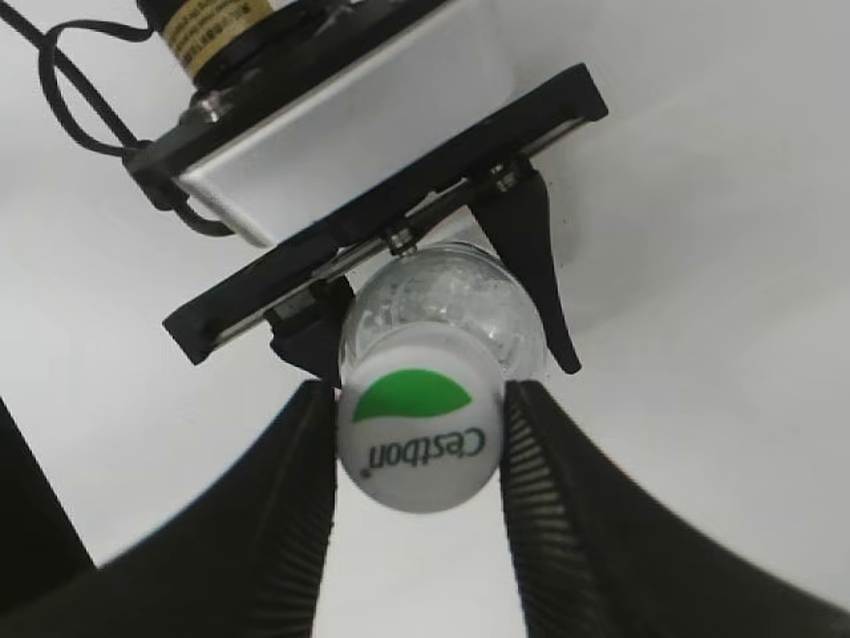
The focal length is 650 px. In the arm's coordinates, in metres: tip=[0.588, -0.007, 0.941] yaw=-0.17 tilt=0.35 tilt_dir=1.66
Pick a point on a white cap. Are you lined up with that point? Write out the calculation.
White cap: at (417, 436)
Spot straight below the gripper: (421, 431)
Offset right in the picture ≈ 0.000 m
Offset up in the picture ≈ 0.003 m
Picture right, in the arm's axes = (cos(yaw), sin(yaw)) = (cos(-0.17), sin(-0.17)) = (0.986, -0.169)
Picture up, in the arm's axes = (-sin(yaw), cos(yaw)) = (0.169, 0.986)
Move = offset right × picture right + offset up × picture up = 0.000 × (0.986, -0.169) + 0.003 × (0.169, 0.986) = (0.001, 0.003) m
Target = tip + move = (0.588, -0.007) + (0.001, 0.003) = (0.589, -0.004) m
Distance to move = √(0.001² + 0.003²) = 0.003 m
Lined up (within 0.02 m)? 0.003 < 0.02, so yes
